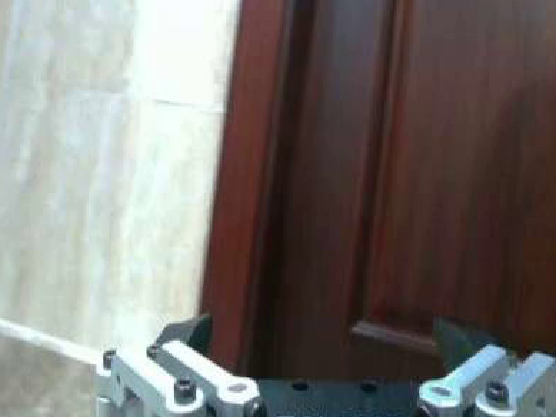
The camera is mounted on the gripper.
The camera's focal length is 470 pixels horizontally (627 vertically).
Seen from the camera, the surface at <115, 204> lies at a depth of 69 cm.
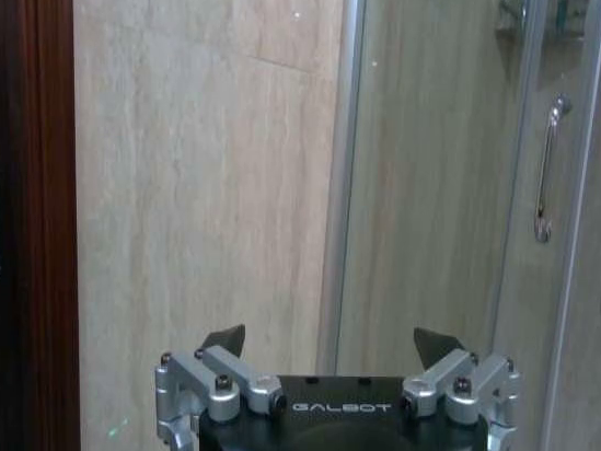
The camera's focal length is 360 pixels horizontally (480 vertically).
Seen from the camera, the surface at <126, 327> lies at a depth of 63 cm.
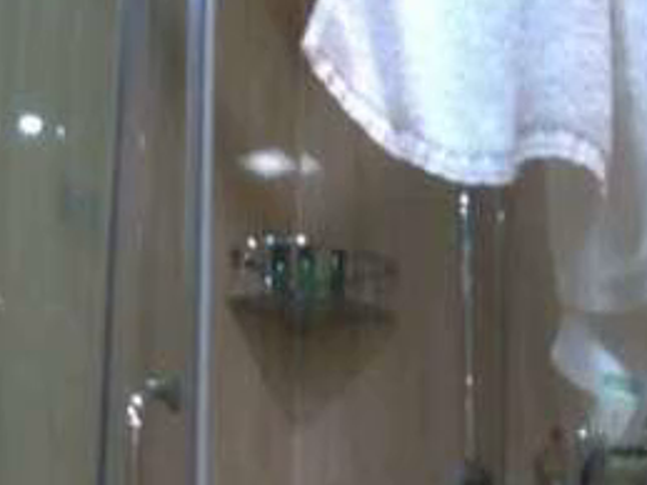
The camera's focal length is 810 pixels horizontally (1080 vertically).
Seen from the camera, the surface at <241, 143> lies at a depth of 153 cm.
